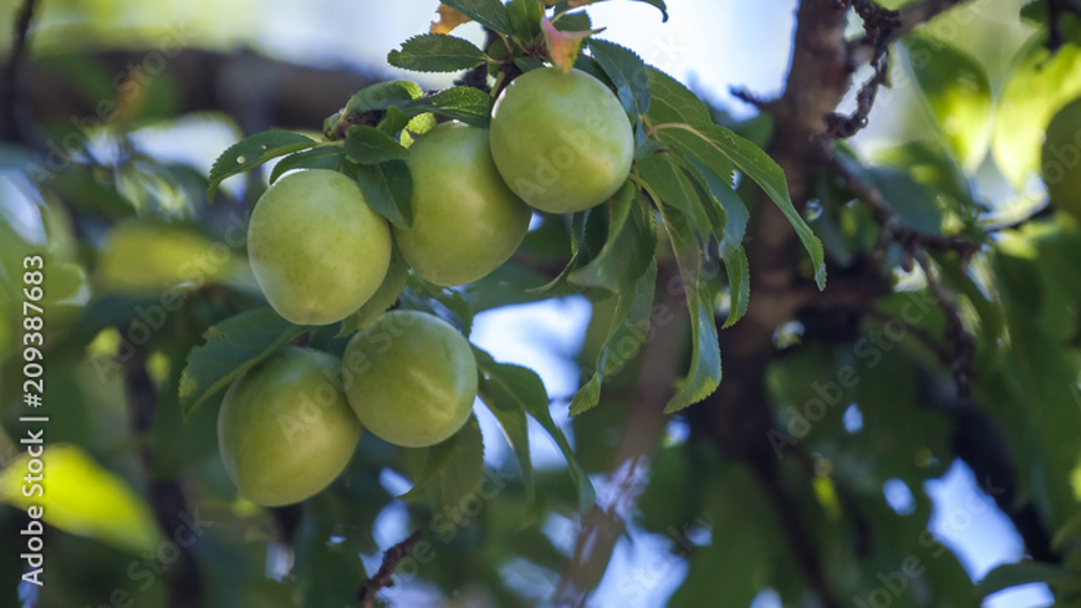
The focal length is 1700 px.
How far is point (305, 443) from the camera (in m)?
0.399
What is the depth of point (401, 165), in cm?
36.6
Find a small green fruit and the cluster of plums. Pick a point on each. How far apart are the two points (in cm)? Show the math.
Small green fruit: pixel (287, 427), depth ≈ 39.7 cm
Cluster of plums: pixel (441, 248), depth ≈ 36.6 cm
Difference in the image plane ≈ 6.1 cm
Depth difference = 39.7 − 36.6 = 3.1 cm
Straight-line distance = √(difference in the image plane² + depth difference²) = √(6.1² + 3.1²) = 6.8 cm
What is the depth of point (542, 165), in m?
0.352
